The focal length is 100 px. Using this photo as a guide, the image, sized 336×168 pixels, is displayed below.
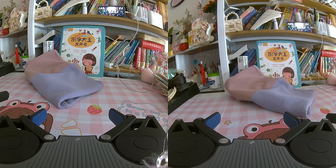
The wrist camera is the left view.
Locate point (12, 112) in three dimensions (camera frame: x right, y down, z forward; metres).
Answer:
(-0.189, 0.077, 0.195)

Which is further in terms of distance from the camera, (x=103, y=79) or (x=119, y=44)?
(x=119, y=44)

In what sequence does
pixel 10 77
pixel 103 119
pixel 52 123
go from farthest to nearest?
pixel 10 77, pixel 103 119, pixel 52 123

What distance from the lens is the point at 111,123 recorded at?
195 millimetres

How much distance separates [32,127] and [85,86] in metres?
0.267

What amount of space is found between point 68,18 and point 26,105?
0.490 meters

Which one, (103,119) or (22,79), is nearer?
(103,119)

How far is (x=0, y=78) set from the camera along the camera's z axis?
42.7 centimetres

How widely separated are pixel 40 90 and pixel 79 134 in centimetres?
20.0

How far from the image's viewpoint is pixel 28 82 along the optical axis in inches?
15.51

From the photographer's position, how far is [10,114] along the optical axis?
18.9cm

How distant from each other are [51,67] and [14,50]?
690mm

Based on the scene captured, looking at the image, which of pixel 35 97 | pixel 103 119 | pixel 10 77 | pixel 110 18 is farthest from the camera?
pixel 10 77

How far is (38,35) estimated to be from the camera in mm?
556

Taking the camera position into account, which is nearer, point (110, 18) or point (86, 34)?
point (110, 18)

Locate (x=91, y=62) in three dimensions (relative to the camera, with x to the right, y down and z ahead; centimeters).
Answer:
(3.8, -11.1, 48.9)

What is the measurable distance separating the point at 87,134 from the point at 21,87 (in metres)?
0.327

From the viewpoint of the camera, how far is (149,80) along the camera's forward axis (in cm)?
42.1

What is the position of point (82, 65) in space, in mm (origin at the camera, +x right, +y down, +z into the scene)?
(-5, -93, 494)

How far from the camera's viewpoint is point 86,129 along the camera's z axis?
17.9 centimetres

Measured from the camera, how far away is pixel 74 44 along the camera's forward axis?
0.491 metres

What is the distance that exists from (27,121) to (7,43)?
0.969m

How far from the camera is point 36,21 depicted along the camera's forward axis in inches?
17.43
